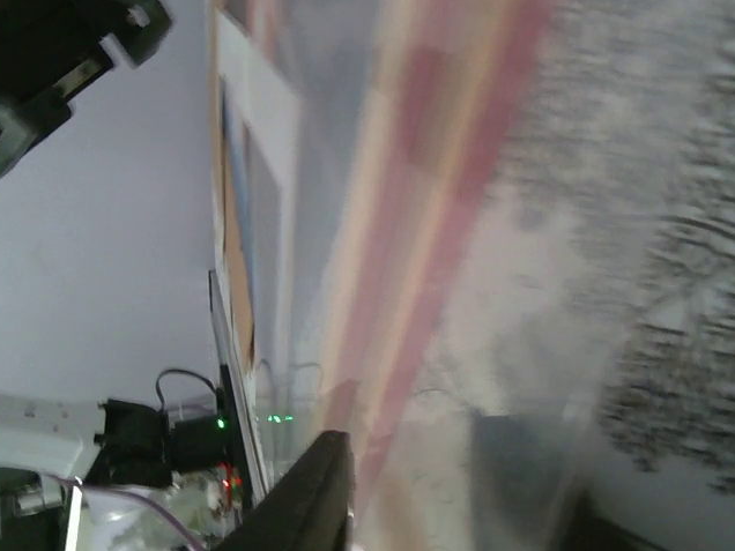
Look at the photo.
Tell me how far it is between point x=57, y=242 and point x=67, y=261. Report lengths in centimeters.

3.4 cm

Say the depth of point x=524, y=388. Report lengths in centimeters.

8.7 cm

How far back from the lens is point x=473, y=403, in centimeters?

10.3 cm

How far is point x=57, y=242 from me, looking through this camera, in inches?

28.3 in

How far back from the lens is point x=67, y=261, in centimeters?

73.8 cm

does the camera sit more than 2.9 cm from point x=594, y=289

yes

